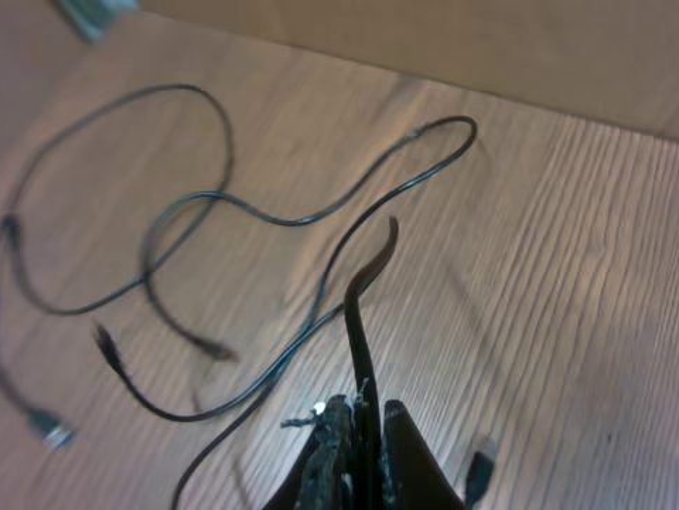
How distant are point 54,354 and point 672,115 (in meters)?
0.567

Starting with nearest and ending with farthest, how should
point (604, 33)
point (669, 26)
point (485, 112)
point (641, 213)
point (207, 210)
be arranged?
1. point (669, 26)
2. point (604, 33)
3. point (641, 213)
4. point (485, 112)
5. point (207, 210)

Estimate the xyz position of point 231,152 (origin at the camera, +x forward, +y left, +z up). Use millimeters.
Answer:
(470, 107, 103)

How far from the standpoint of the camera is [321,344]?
1.230 feet

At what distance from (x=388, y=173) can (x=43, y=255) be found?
0.347 meters

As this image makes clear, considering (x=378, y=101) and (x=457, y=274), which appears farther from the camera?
(x=378, y=101)

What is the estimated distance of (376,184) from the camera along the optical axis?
41.9 centimetres

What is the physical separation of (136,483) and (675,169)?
0.505m

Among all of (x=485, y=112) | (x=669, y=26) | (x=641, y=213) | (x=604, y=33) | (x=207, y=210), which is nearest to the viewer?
(x=669, y=26)

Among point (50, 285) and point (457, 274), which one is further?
point (50, 285)

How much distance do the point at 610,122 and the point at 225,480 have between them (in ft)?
1.431

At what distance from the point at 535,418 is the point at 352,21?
37.8 cm

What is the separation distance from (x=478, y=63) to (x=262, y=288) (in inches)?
10.93

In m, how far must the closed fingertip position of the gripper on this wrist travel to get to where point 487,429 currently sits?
0.266

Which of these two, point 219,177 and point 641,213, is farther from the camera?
point 219,177

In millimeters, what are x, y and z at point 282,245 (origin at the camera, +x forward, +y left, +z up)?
(417, 50, 8)

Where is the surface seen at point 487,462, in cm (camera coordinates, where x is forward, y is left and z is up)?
(31.6, -10.5, -14.7)

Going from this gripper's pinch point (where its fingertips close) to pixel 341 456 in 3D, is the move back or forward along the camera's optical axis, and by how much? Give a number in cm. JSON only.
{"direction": "back", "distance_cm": 2.7}

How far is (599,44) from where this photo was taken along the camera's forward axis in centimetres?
32.8

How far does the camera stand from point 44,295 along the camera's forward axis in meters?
0.454

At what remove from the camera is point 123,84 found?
0.542 m

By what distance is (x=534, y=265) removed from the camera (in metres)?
0.358

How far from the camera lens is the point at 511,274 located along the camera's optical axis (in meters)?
0.360

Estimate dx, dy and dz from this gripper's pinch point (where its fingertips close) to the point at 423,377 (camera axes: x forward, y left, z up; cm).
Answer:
(25.3, -5.7, -5.9)

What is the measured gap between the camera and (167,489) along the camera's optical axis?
0.361 metres

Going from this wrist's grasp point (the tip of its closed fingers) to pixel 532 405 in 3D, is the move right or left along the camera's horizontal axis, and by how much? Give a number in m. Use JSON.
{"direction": "right", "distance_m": 0.133}

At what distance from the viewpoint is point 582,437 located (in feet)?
1.008
